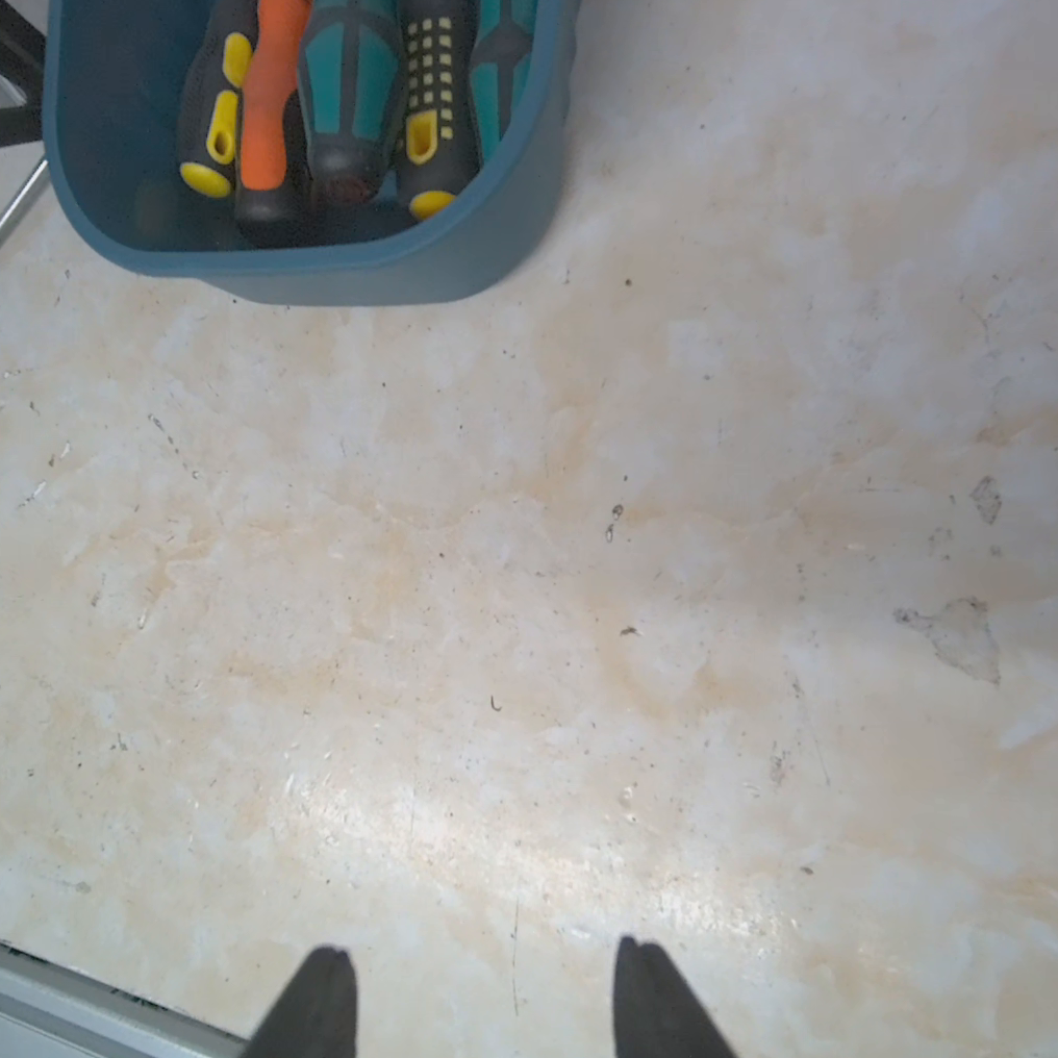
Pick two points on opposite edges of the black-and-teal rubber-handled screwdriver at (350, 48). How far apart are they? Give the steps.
Real size ≈ 2.8 cm
Edges: (303, 48), (401, 50)
Apparent size = √((401 - 303)² + (50 - 48)²) = 98 px
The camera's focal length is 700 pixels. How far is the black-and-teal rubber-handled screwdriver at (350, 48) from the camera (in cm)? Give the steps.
Distance = focal length × real size / apparent size = 700 × 2.8 / 98 = 20.0 cm
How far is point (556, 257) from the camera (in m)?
0.23
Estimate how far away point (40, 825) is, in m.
0.30
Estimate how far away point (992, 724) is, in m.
0.20
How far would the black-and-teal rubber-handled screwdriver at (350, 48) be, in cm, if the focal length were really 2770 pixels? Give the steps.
Distance = focal length × real size / apparent size = 2770 × 2.8 / 98 = 79.1 cm
